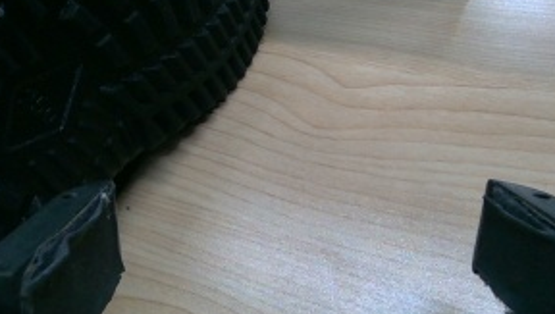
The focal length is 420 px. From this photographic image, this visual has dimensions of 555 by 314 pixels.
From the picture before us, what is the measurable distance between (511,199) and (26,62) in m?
0.126

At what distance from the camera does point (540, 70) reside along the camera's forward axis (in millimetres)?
170

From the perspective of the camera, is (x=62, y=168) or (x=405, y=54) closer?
(x=62, y=168)

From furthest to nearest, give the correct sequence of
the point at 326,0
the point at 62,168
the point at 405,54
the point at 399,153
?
the point at 326,0
the point at 405,54
the point at 399,153
the point at 62,168

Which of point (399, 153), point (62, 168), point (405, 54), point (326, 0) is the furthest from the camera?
point (326, 0)

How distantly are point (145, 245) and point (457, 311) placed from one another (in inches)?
4.15

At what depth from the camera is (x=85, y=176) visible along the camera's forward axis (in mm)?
137

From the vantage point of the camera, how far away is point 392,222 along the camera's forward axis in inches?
5.54

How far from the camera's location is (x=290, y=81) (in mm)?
191

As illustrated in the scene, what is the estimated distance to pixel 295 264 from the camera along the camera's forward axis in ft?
0.449

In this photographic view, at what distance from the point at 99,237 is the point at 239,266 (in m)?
0.067

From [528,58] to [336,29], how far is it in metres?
0.083

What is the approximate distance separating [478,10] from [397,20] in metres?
0.036

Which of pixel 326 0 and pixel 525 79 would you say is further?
pixel 326 0

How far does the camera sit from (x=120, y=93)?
142mm

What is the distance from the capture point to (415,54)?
0.187 m

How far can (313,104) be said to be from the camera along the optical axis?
179 mm

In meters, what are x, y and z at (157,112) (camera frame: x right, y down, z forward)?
(-0.045, -0.016, 0.156)

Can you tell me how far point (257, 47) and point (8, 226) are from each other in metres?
0.134

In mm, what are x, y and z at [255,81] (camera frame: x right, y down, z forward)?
(-10, -34, 194)

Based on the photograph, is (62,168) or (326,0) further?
(326,0)

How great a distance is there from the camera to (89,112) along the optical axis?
0.445ft

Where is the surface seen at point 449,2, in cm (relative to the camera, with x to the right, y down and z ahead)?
(8.1, -7.3, 20.5)
